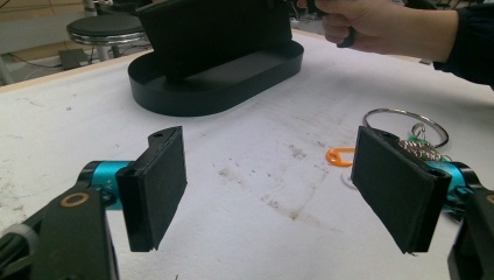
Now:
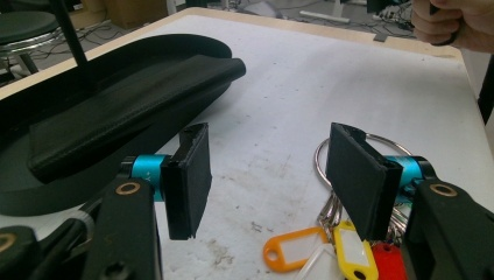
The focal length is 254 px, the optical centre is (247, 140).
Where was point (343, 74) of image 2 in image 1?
[389, 77]
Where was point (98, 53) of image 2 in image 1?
hidden
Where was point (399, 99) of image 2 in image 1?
[435, 98]
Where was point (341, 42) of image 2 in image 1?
[390, 58]
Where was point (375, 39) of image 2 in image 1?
[421, 61]
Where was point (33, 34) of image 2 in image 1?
[126, 32]
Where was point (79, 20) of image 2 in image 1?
hidden
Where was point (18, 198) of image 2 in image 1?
[173, 99]
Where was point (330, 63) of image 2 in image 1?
[379, 69]
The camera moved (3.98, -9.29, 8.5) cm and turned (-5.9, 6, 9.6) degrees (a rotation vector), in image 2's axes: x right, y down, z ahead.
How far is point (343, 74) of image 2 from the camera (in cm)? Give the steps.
Match in image 1: (389, 77)
Lens distortion: small
With the camera's turn undone = (389, 77) rotated by (5.9, -6, -9.6) degrees = (346, 32)
Parallax in y = 32 − 74 = -42 px
Pixels from centre = 32 − 140 = -108 px
Depth = (focal length × move down − pixels from centre × move ahead) ÷ parallax = (254 × (-9.29) − (-108) × 8.5) ÷ (-42) = (-2359.66 − (-918)) ÷ (-42) = -1441.66 ÷ (-42) = 34.3 cm
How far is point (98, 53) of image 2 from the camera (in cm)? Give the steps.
Match in image 1: hidden, so can't triangulate
Depth ≈ 41.9 cm
